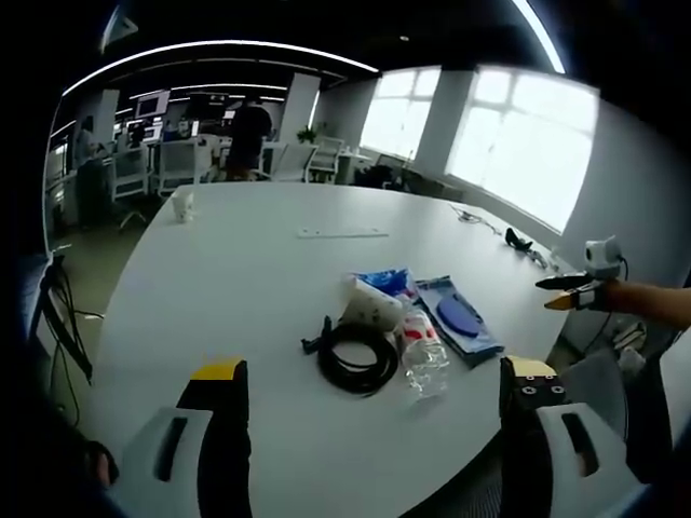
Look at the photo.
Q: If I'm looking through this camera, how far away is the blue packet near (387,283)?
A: 0.436 metres
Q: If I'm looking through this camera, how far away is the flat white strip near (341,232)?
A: 0.649 metres
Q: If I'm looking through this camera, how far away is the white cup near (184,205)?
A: 0.461 metres
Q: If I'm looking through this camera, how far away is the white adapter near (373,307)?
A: 0.317 metres
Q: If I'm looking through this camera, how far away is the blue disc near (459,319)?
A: 0.408 metres
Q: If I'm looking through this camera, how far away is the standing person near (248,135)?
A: 2.008 metres
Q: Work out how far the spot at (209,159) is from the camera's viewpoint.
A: 1.833 metres
